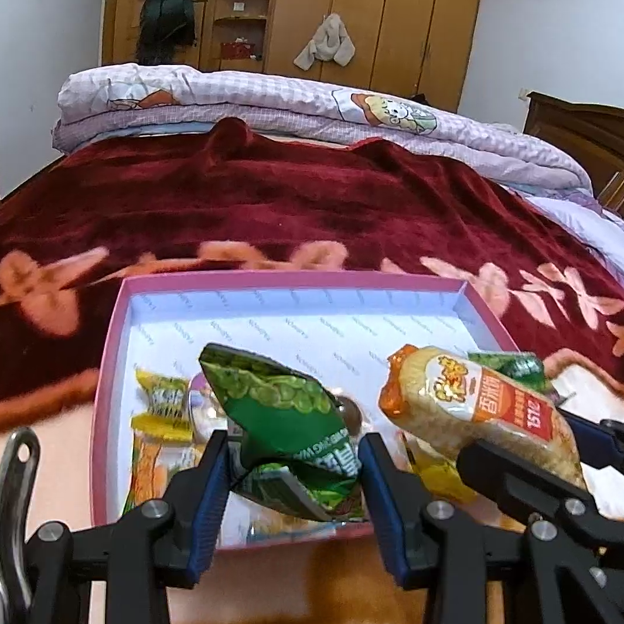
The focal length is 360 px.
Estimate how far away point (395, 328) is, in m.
0.28
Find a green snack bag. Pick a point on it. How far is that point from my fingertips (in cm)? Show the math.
Where the fingertips would meet: at (292, 441), depth ≈ 13.1 cm
Green snack bag: at (293, 459), depth ≈ 9.6 cm
Forward = object depth − fingertip depth = 9.6 − 13.1 = -3.5 cm
Right of the fingertips ≈ 0.0 cm
Down from the fingertips ≈ -0.4 cm
Distance = √(forward² + right² + down²) = √((-3.5)² + 0.0² + (-0.4)²) = 3.5 cm
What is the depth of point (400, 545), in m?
0.07
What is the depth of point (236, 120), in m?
0.62
